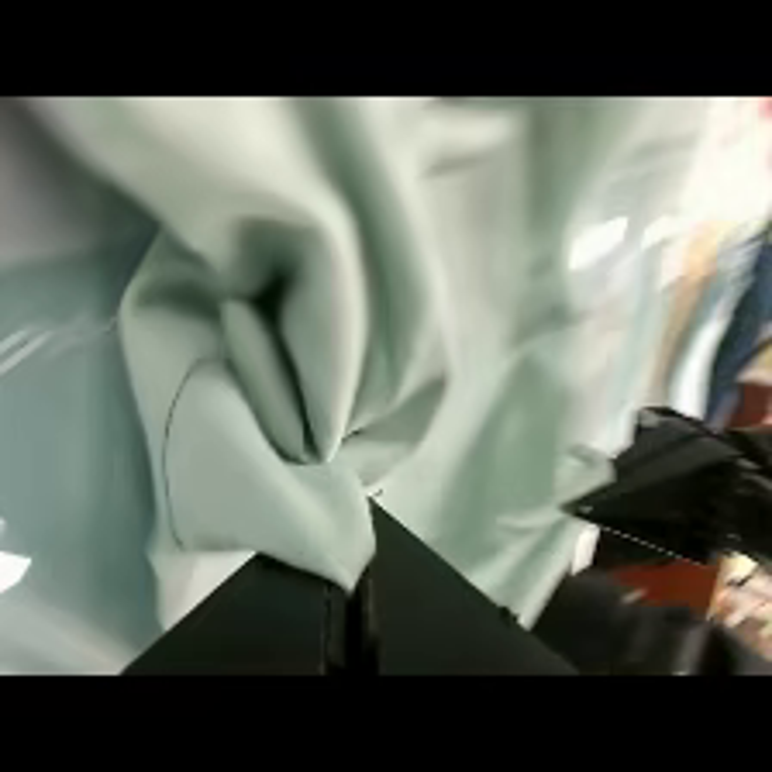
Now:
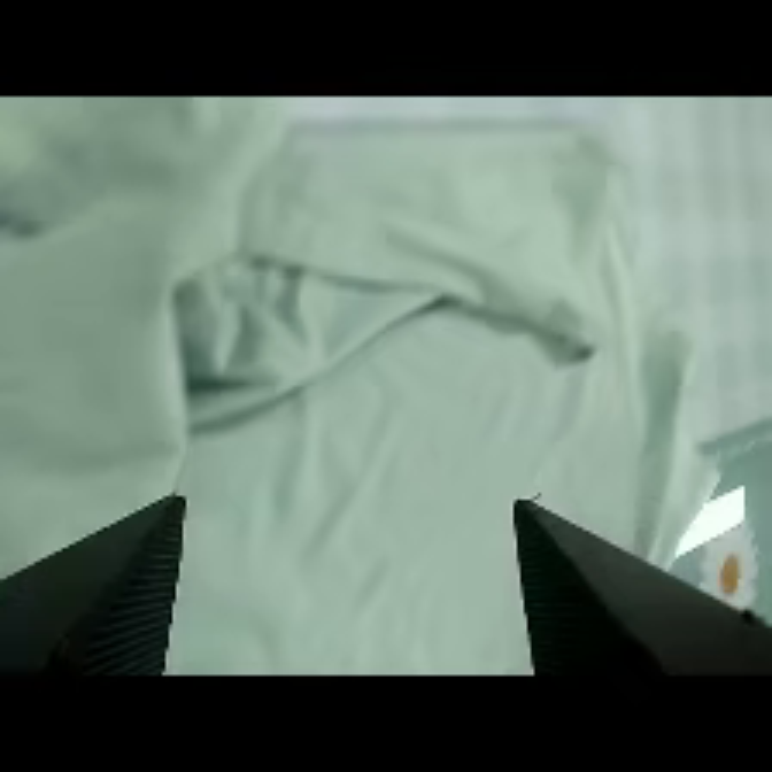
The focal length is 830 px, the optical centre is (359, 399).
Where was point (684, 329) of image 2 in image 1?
out of view
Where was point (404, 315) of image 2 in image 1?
out of view
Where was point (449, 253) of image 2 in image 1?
out of view
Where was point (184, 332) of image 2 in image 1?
out of view
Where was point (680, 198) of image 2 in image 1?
out of view
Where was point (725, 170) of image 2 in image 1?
out of view
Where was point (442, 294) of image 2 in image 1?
out of view
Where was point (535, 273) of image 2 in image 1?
out of view
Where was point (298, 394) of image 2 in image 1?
out of view
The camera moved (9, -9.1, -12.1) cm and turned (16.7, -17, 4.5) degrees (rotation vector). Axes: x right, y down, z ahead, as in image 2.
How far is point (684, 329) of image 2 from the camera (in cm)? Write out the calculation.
Same point in image 1: out of view, so can't triangulate
Depth by eye ≈ 64.6 cm
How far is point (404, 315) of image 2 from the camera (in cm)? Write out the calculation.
Same point in image 1: out of view, so can't triangulate
Depth by eye ≈ 43.6 cm
